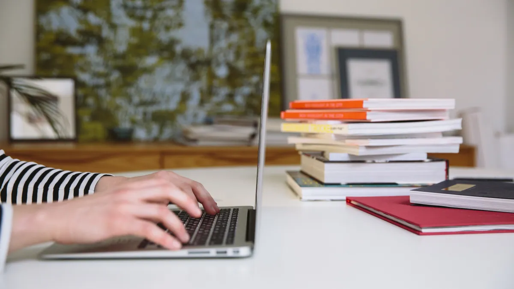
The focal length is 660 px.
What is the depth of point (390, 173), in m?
0.993
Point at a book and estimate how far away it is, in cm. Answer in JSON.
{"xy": [372, 127], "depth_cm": 94.8}
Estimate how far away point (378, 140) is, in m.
0.953
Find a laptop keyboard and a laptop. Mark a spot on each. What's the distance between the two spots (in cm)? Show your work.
Laptop keyboard: pixel (205, 228), depth ≈ 74.9 cm
Laptop: pixel (201, 229), depth ≈ 74.3 cm
Difference across the image ≈ 0.4 cm
Depth difference = 74.9 - 74.3 = 0.6 cm
Distance = √(difference across the image² + depth difference²) = √(0.4² + 0.6²) = 0.7 cm
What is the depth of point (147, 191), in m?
0.695
